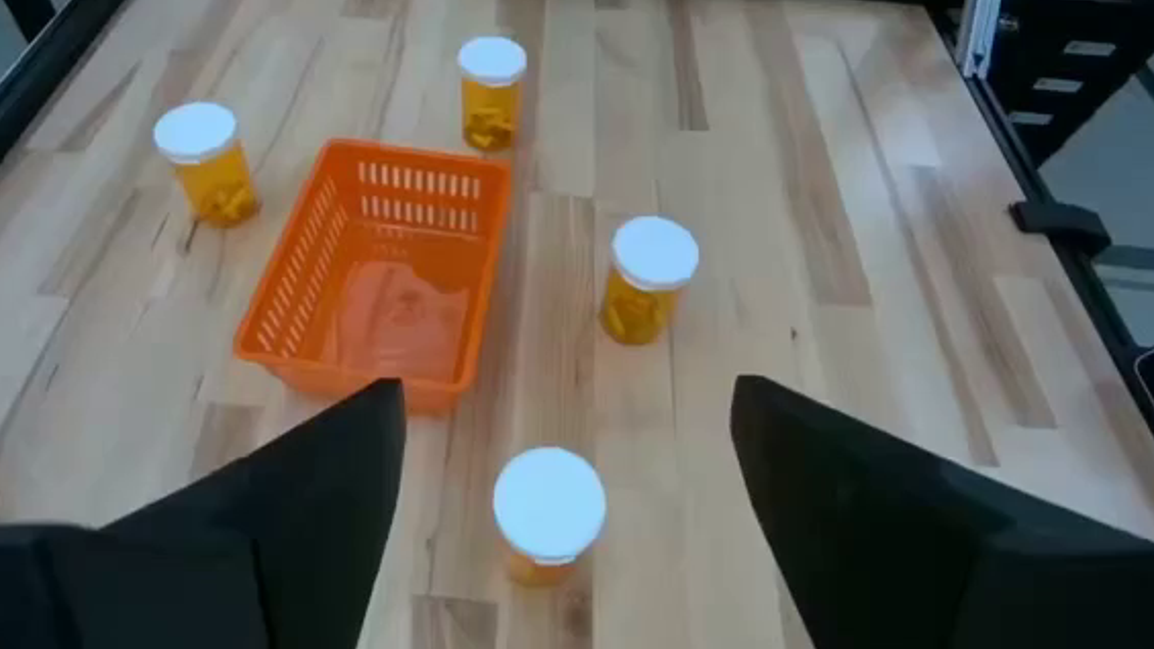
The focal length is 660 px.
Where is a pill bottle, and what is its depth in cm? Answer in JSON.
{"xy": [654, 245], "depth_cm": 34.7}
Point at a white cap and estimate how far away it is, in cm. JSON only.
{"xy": [548, 492], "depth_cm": 26.7}
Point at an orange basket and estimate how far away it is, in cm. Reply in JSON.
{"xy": [368, 309], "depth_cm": 38.9}
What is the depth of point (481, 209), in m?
0.404
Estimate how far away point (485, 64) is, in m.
0.427
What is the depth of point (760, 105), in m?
0.527
